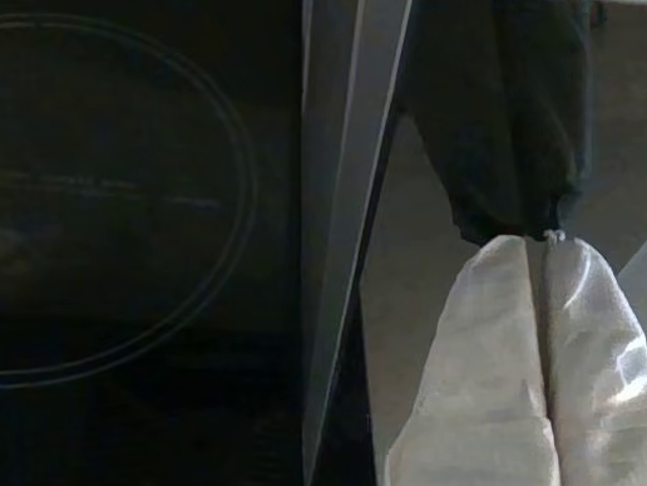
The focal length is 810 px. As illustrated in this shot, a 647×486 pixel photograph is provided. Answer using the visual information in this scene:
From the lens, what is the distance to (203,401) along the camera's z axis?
0.296m

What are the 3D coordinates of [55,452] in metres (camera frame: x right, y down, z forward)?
(-0.090, 0.072, 0.287)

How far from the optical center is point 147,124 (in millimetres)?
349

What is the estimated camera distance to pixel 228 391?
0.975 ft

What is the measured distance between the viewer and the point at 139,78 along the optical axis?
35.9cm

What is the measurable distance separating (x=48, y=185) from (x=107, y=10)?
0.288 ft

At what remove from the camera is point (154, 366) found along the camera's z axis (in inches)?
11.89

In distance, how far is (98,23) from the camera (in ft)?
1.219

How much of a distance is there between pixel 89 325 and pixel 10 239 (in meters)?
0.047

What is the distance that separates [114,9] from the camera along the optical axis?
37.5cm

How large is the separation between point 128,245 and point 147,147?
0.044m

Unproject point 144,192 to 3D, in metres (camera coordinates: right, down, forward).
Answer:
(-0.068, -0.019, 0.334)

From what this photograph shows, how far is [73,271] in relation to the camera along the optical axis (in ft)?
1.044

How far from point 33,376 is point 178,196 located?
0.086 m

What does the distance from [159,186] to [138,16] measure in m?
0.086

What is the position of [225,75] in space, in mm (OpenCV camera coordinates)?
(-40, -70, 361)

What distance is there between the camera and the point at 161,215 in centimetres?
33.0
